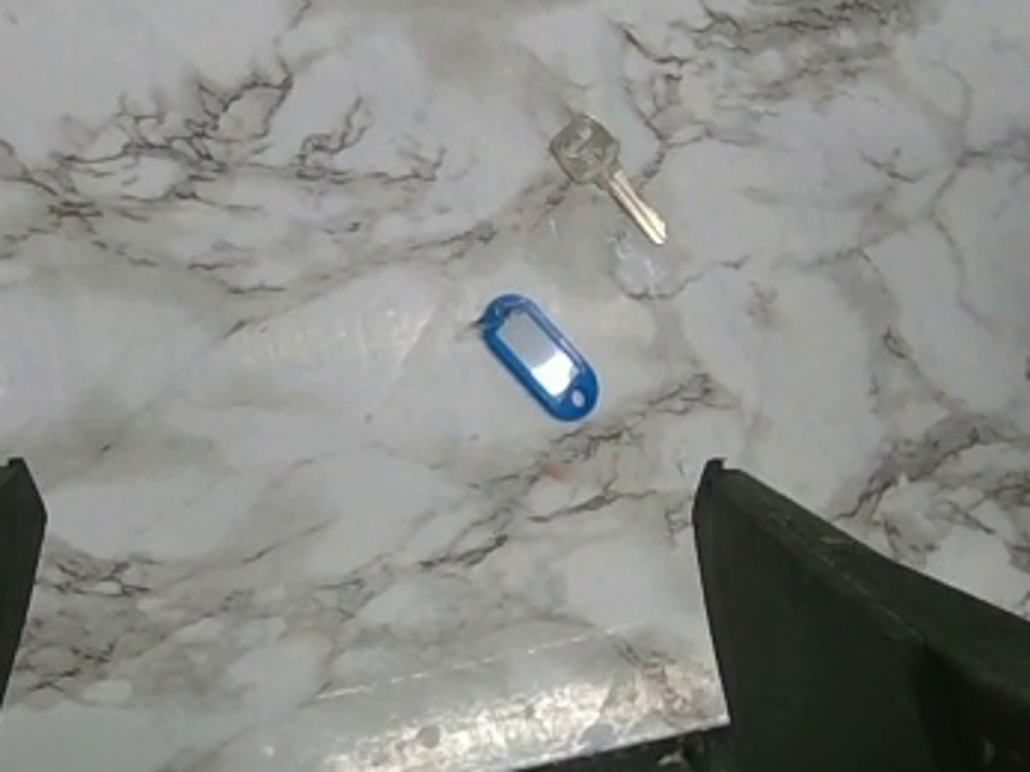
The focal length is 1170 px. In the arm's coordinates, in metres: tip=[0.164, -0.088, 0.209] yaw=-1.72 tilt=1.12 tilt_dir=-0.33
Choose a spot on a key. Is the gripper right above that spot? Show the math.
Key: pixel (580, 146)
Going straight down, the gripper lands at: (151, 555)
Offset right in the image ≈ 0.140 m
Offset up in the image ≈ 0.142 m
Image right, in the arm's axes = (cos(yaw), sin(yaw)) = (cos(-1.72), sin(-1.72)) = (-0.149, -0.989)
Image up, in the arm's axes = (-sin(yaw), cos(yaw)) = (0.989, -0.149)
Move = offset right × image right + offset up × image up = 0.140 × (-0.149, -0.989) + 0.142 × (0.989, -0.149) = (0.120, -0.160) m
New position = tip + move = (0.164, -0.088) + (0.120, -0.160) = (0.284, -0.248) m
Distance to move = √(0.120² + (-0.160)²) = 0.200 m
Lined up (within 0.02 m)? 0.200 ≥ 0.02, so no
